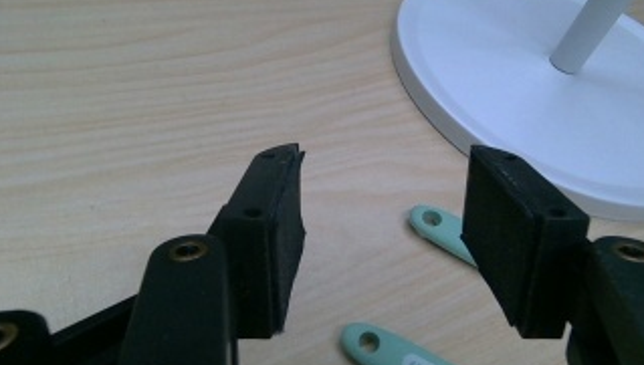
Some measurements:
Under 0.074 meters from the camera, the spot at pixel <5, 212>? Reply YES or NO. NO
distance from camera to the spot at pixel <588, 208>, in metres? 0.195 meters
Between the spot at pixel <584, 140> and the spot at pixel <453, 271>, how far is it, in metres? 0.109 meters
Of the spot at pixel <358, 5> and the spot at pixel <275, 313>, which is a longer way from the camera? the spot at pixel <358, 5>
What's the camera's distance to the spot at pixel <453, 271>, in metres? 0.171 meters
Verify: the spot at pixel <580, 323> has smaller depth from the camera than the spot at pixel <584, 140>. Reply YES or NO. YES
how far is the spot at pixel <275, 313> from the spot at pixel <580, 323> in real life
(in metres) 0.055 meters
